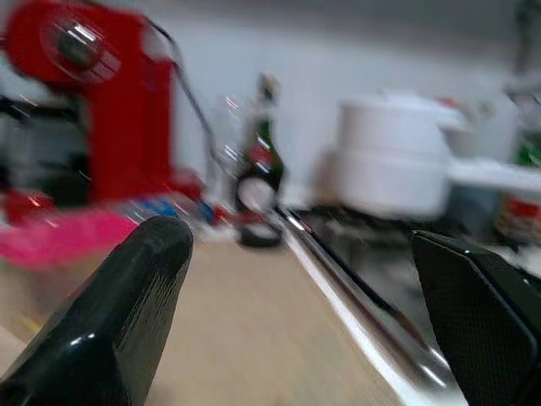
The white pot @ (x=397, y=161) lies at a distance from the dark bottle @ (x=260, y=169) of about 23 centimeters.
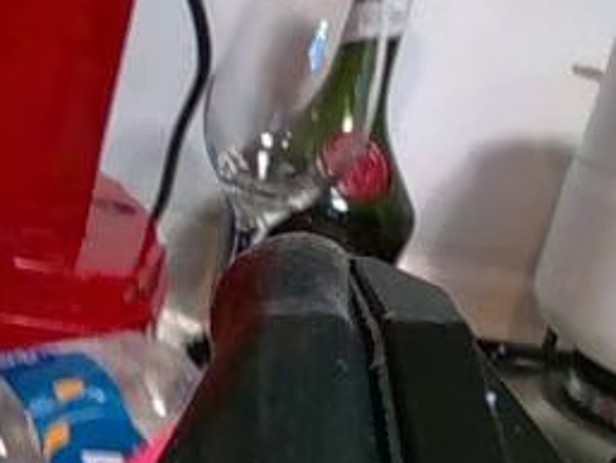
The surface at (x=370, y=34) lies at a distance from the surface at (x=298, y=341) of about 46 centimeters.
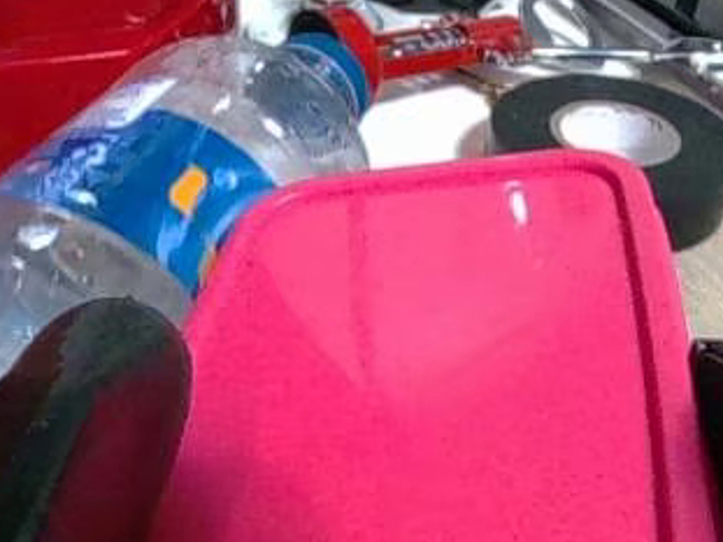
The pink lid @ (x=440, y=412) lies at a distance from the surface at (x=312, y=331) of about 2 centimeters.
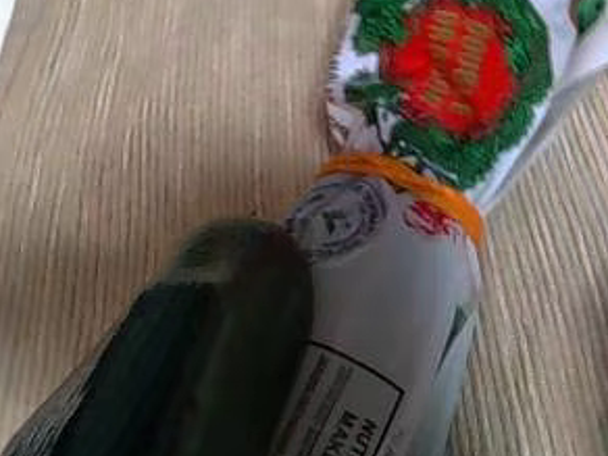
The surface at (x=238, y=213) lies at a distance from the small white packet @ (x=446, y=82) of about 4 centimeters.
